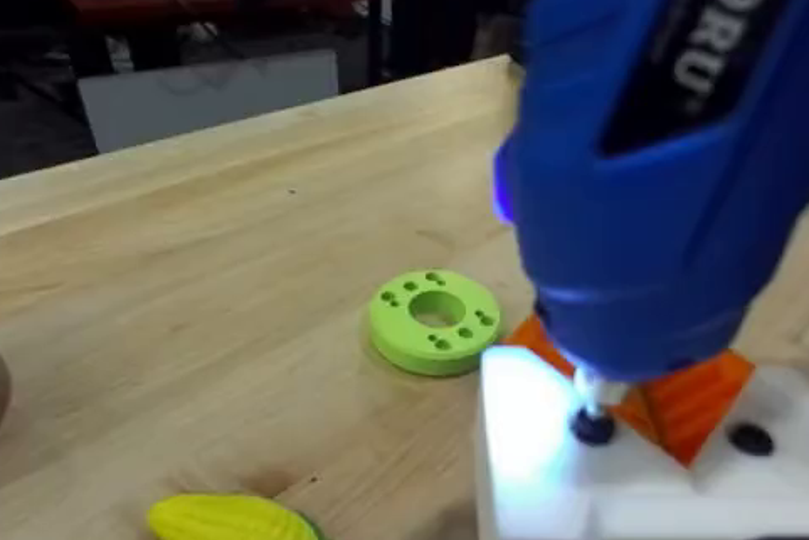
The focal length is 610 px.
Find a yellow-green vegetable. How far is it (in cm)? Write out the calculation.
Pixel: (232, 535)
Opposite edges: (157, 535), (322, 535)
Apparent size = 322 − 157 = 165 px
True size ≈ 7.4 cm
Distance from the camera = focal length × true size / apparent size = 610 × 7.4 / 165 = 27.4 cm
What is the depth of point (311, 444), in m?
0.34
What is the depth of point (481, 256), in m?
0.50
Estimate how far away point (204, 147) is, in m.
0.60
